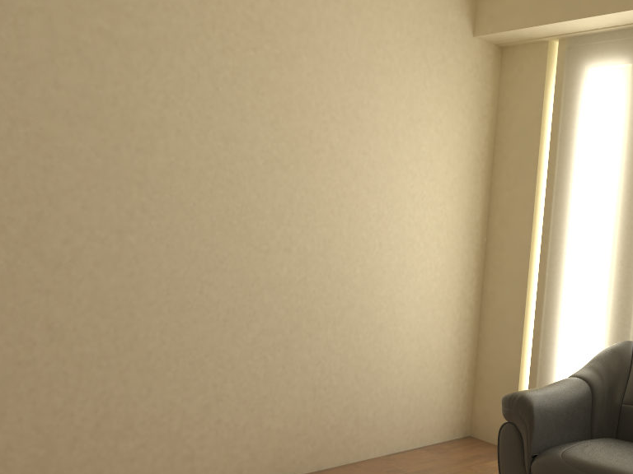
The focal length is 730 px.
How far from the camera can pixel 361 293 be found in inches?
163

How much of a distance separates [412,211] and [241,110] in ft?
4.36

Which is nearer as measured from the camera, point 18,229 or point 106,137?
point 18,229

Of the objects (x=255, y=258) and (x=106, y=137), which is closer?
(x=106, y=137)

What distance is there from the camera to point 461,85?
4.57m

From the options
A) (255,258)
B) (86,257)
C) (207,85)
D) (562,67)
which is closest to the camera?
(86,257)

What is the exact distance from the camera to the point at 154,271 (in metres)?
3.31

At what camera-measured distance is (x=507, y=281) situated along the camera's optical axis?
470cm

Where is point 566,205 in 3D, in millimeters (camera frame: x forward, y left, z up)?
(4374, -1503, 190)

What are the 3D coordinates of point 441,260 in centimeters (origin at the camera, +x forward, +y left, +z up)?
(457, -78, -15)

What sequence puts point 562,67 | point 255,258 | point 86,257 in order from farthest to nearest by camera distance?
point 562,67, point 255,258, point 86,257

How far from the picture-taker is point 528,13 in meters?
4.30

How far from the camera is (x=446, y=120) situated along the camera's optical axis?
4503mm

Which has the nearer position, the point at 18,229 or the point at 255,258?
the point at 18,229

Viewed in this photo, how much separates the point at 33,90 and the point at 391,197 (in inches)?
81.7

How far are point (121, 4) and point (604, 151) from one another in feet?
9.03

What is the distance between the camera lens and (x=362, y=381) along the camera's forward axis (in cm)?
420

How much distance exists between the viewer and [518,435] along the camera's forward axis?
3394 mm

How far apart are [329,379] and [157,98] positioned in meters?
1.78

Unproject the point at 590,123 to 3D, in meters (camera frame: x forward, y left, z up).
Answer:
(4.28, -1.61, 0.67)

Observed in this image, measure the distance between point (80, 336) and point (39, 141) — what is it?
0.83 m

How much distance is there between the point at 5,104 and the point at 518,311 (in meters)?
3.21

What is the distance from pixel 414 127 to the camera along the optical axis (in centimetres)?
433
